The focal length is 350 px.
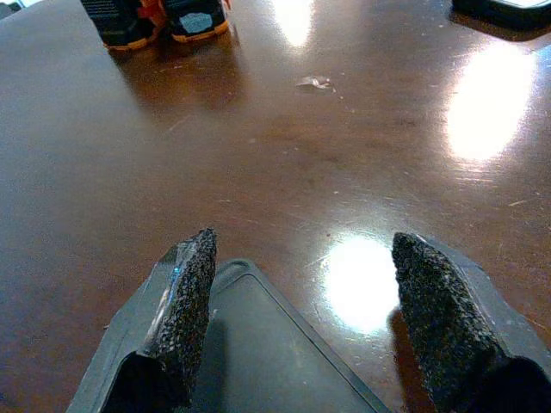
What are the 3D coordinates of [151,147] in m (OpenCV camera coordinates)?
(-0.074, -0.033, 0.212)

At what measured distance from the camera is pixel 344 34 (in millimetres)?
281

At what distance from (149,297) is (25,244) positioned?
0.428ft

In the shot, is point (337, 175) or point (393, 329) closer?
point (393, 329)

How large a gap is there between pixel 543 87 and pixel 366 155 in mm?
108

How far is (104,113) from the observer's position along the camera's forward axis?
0.256 metres

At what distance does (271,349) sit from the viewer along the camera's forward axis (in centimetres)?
11.3

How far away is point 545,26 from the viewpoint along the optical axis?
233 mm

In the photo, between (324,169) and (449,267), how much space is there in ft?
0.308

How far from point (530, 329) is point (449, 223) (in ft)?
0.240

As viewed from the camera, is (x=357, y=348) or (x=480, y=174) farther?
(x=480, y=174)

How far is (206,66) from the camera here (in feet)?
0.930

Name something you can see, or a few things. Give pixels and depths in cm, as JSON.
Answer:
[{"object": "flat dark grey rectangular slab", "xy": [259, 353], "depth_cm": 11.3}]

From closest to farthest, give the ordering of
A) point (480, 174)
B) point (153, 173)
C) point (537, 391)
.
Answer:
1. point (537, 391)
2. point (480, 174)
3. point (153, 173)

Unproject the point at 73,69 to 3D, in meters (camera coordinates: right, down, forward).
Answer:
(-0.188, -0.125, 0.331)

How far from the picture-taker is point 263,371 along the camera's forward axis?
0.108 meters

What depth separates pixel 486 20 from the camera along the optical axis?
255 mm

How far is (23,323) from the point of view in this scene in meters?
0.137
